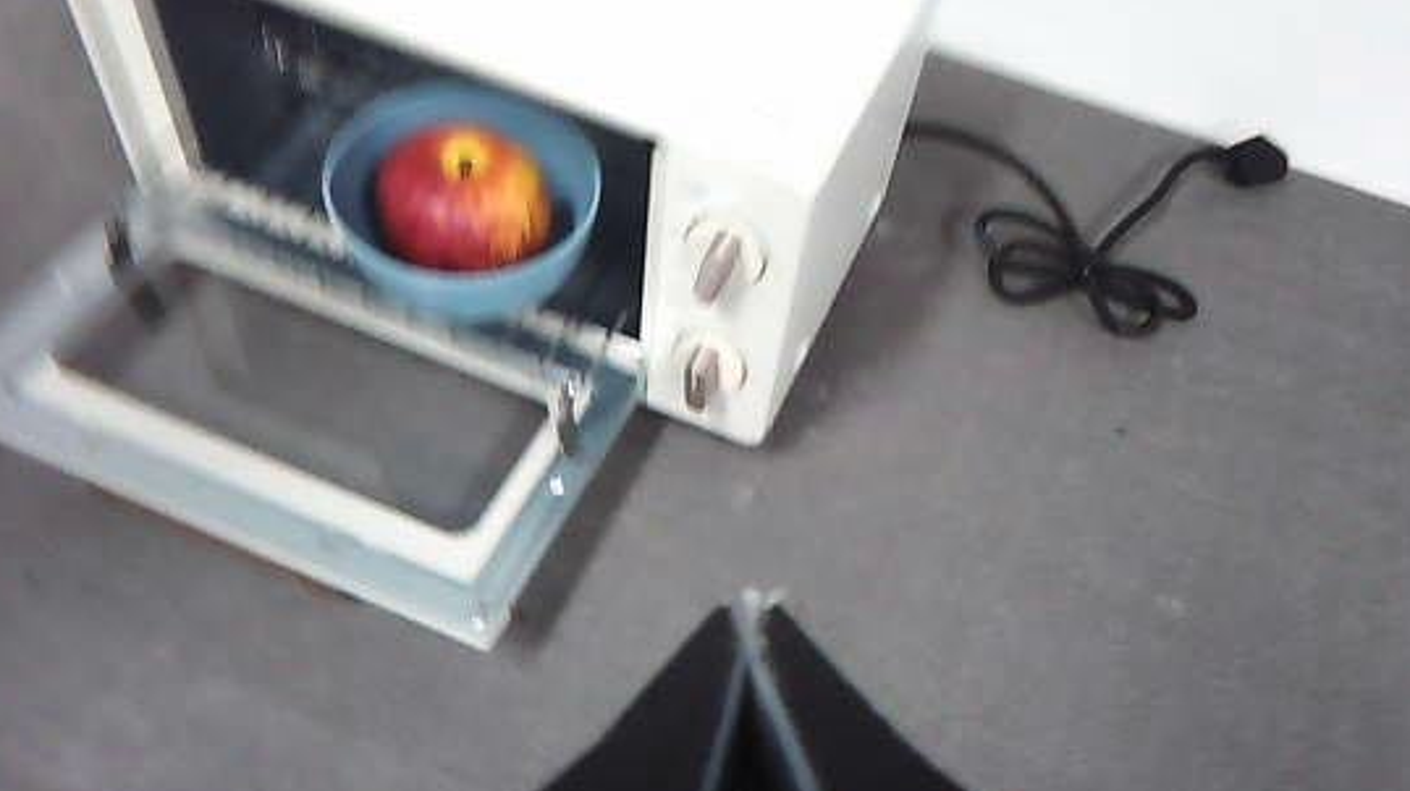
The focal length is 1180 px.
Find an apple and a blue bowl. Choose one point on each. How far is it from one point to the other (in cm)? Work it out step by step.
Apple: pixel (459, 189), depth ≈ 51.7 cm
Blue bowl: pixel (454, 294), depth ≈ 50.7 cm
Difference across the image ≈ 4.7 cm
Depth difference = 51.7 - 50.7 = 1.0 cm
Total distance = √(difference across the image² + depth difference²) = √(4.7² + 1.0²) = 4.8 cm
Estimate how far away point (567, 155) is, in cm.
53.7
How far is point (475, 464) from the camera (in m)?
0.602
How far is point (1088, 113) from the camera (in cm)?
83.9
